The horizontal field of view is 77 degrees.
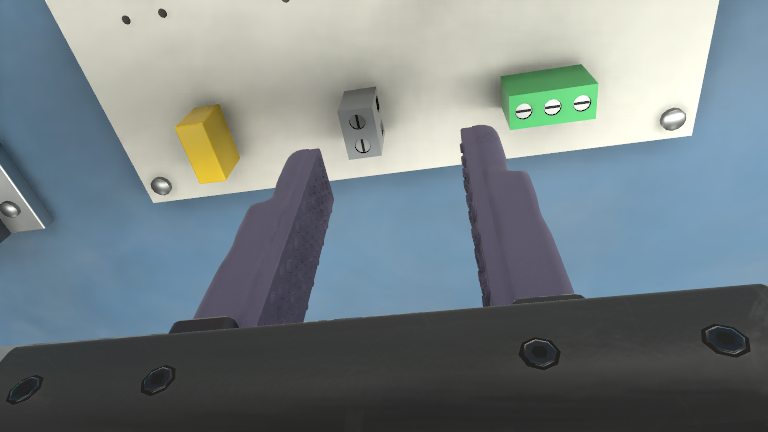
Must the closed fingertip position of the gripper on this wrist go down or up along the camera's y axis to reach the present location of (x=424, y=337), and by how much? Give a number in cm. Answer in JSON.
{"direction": "down", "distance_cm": 3.2}

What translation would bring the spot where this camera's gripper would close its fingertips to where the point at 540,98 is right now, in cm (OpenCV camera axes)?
(5.2, -2.5, 1.6)

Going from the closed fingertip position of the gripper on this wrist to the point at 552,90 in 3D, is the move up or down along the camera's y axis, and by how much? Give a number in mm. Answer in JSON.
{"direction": "up", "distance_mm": 28}

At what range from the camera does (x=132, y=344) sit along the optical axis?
0.072m

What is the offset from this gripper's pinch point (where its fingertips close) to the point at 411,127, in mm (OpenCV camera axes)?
(8, -21, 48)

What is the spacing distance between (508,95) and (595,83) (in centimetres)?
2.9

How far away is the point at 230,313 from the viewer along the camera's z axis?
9.2 cm

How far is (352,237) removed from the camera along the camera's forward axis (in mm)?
251

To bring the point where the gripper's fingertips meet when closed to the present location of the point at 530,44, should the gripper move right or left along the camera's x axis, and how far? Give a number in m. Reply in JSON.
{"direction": "right", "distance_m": 0.051}

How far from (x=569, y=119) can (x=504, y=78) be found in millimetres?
29

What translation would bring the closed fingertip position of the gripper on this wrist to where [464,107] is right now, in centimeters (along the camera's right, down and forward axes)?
(2.9, -2.8, 4.2)

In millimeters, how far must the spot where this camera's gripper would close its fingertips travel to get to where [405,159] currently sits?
58

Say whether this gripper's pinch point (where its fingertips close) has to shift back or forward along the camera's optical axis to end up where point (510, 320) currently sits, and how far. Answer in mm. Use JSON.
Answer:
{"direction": "back", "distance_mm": 89}

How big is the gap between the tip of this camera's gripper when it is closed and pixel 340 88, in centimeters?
5.7

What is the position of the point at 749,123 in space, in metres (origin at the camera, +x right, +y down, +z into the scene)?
(0.155, -0.039, 0.203)

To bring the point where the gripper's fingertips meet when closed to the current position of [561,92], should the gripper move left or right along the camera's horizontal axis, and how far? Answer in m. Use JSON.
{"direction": "right", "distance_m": 0.059}

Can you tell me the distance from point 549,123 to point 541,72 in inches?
0.88

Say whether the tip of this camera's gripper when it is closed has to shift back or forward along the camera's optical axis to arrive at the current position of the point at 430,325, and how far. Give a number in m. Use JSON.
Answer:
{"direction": "back", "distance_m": 0.087}

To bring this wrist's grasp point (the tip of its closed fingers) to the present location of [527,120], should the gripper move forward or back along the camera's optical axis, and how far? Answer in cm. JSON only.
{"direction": "forward", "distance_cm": 2.1}

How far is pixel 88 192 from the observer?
0.244m
